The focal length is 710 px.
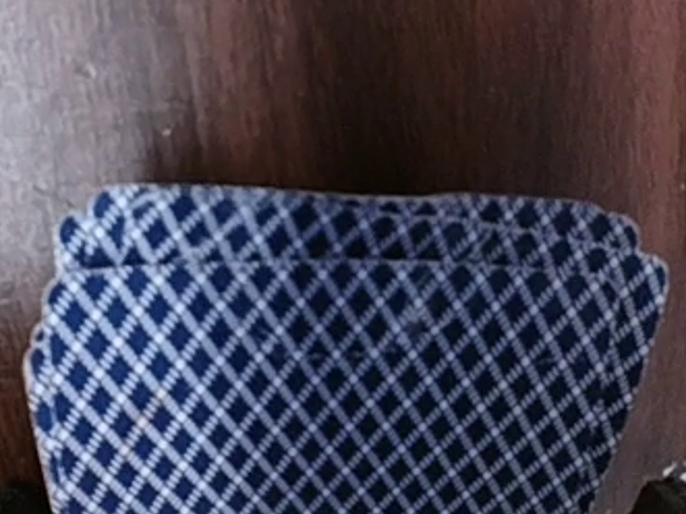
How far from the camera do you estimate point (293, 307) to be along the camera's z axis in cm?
7.2

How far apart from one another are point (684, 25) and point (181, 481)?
100 millimetres

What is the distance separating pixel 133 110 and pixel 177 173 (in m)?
0.010

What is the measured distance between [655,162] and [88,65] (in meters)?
0.088

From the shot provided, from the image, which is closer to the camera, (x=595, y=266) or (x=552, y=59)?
(x=595, y=266)

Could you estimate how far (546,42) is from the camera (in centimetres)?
9.7

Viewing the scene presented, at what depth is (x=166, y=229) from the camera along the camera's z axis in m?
0.069

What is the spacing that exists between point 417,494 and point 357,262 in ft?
0.096

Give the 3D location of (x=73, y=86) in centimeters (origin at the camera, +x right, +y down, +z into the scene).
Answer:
(-3.5, -2.1, 8.4)

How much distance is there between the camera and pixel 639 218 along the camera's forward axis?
0.357ft

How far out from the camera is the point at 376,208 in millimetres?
74

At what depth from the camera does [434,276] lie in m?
0.073

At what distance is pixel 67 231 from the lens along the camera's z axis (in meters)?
0.068

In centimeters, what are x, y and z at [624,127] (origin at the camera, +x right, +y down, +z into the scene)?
(4.5, -1.9, 10.4)

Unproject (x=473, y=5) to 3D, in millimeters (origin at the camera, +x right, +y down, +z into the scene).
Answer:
(18, -35, 93)

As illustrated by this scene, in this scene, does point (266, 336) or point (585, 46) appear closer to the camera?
point (266, 336)

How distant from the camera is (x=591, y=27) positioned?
98mm

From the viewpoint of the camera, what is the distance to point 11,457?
0.097 metres

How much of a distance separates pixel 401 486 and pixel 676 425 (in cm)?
7.4

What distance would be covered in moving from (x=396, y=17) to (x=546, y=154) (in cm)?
3.1
